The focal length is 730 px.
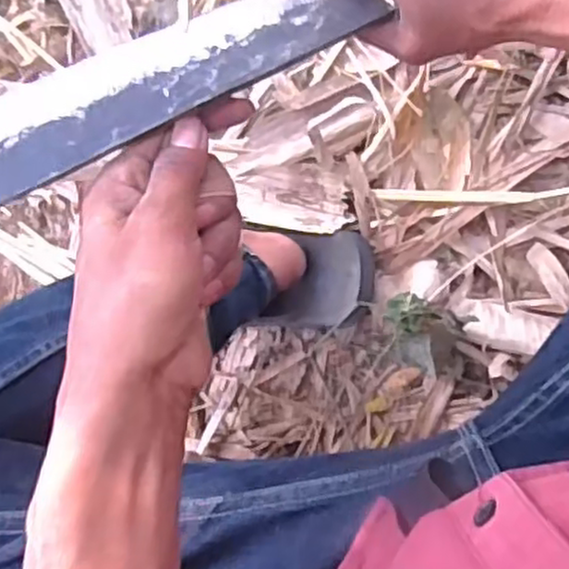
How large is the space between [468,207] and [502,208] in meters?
0.028

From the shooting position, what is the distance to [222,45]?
31.7 centimetres

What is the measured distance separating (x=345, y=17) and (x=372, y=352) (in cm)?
37.4

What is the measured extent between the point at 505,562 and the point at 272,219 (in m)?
0.429

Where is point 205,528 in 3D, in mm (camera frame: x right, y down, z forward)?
(-36, 115, 381)

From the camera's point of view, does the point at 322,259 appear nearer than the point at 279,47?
No

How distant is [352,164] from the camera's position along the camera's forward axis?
631 millimetres

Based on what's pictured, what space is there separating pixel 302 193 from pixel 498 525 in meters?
0.416

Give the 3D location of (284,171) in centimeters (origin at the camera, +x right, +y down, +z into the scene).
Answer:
(0.1, -10.2, 64.6)

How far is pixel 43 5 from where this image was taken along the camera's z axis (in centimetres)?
72.7

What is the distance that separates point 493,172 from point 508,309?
0.381ft

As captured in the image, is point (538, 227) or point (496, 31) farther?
point (538, 227)

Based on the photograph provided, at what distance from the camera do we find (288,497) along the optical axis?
0.389 meters

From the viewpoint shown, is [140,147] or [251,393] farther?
[251,393]

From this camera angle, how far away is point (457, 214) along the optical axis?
60.4 centimetres

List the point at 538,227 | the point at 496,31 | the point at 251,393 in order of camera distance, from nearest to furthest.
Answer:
the point at 496,31
the point at 538,227
the point at 251,393

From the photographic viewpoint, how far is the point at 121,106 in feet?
1.013

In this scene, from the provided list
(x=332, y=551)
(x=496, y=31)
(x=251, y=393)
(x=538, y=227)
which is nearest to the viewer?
(x=496, y=31)

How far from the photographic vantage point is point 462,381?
2.007 feet

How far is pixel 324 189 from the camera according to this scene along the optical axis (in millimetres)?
633

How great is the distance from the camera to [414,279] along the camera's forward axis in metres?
0.611

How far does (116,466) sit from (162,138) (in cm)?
13.2

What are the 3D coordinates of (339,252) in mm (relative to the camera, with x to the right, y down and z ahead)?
(47, -28, 608)
